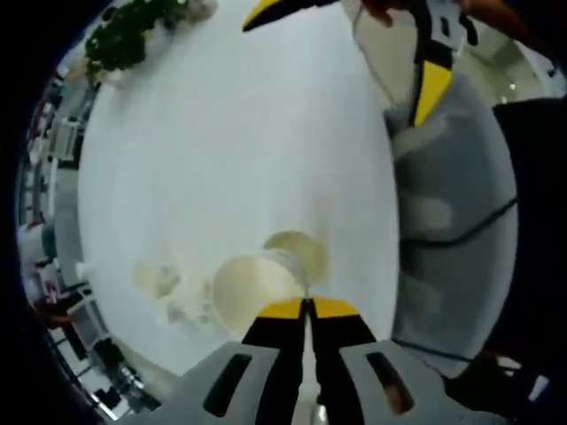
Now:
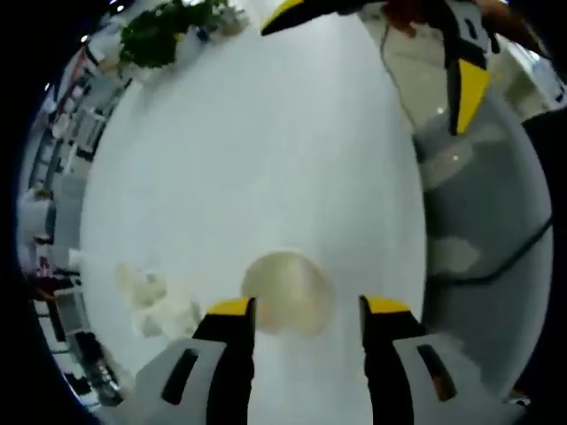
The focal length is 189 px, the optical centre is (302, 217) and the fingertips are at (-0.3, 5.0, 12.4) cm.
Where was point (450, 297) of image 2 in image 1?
[423, 257]
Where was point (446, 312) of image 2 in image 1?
[422, 268]
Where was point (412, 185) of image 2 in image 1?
[384, 162]
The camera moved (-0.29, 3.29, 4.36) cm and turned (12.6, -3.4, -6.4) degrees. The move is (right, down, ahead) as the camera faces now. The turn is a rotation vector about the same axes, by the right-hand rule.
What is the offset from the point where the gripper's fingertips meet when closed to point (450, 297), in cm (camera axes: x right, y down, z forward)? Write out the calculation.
In image 1: (423, 257)
Lens distortion: too large to triangulate
Depth by eye ≈ 18.7 cm
Right of the camera ≈ 20.9 cm
Down from the camera ≈ 11.3 cm
Offset = (right, down, depth) - fingertips = (20.9, 11.3, 18.7) - (-0.3, 5.0, 12.4) = (21.2, 6.3, 6.3) cm
Between the fingers? no
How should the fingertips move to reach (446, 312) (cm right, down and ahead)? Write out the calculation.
In image 1: (422, 268)
Lens distortion: too large to triangulate
Depth by eye ≈ 18.5 cm
Right of the camera ≈ 20.5 cm
Down from the camera ≈ 13.6 cm
Offset = (right, down, depth) - fingertips = (20.5, 13.6, 18.5) - (-0.3, 5.0, 12.4) = (20.8, 8.6, 6.1) cm
Between the fingers? no
